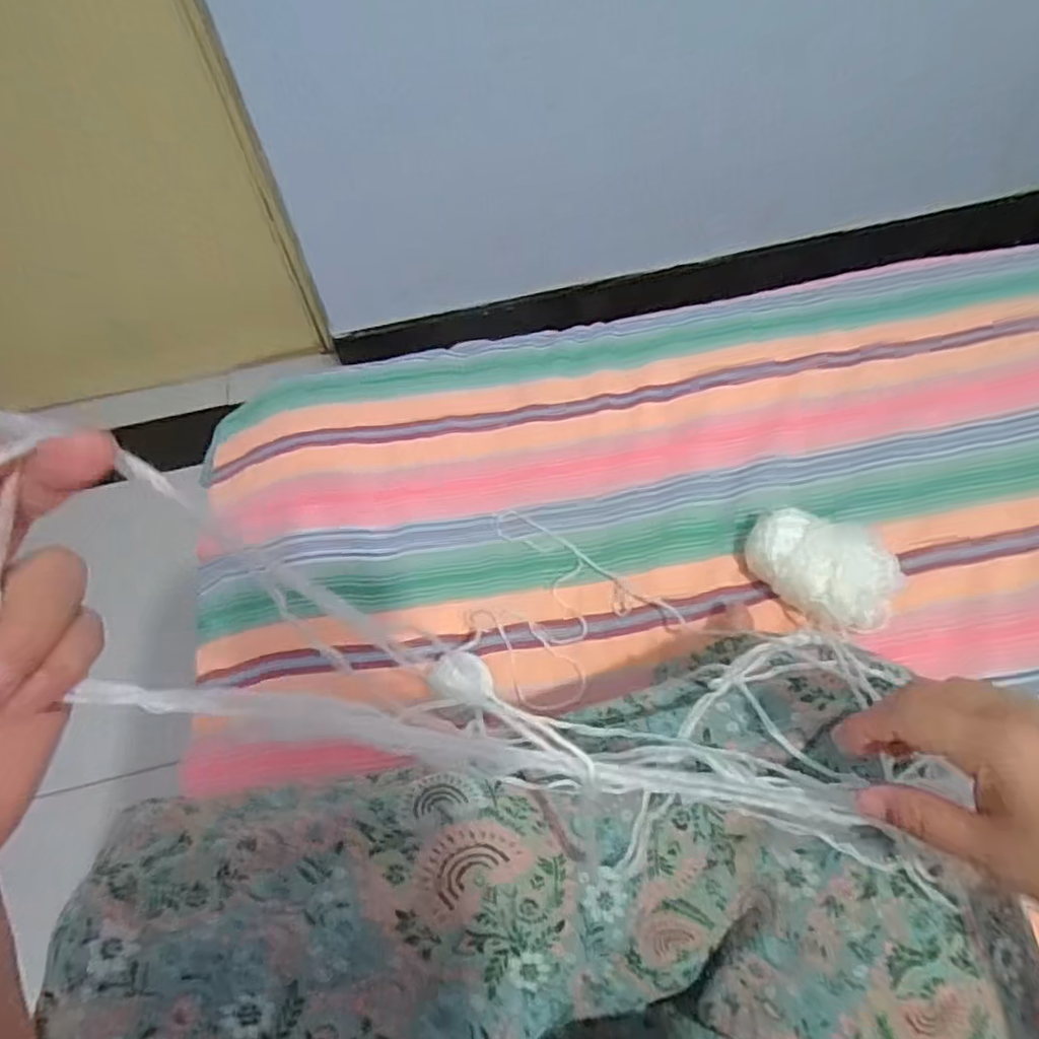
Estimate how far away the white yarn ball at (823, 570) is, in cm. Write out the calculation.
Edge pixels: (747, 534), (893, 607)
Physical size ≈ 14.3 cm
Apparent size = √((893 − 747)² + (607 − 534)²) = 163 px
Focal length ≈ 680 px
Depth = focal length × physical size / apparent size = 680 × 14.3 / 163 = 59.7 cm
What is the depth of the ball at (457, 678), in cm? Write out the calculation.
Edge pixels: (426, 679), (493, 679)
Physical size ≈ 5.4 cm
Apparent size = 493 − 426 = 67 px
Depth = focal length × physical size / apparent size = 680 × 5.4 / 67 = 54.8 cm
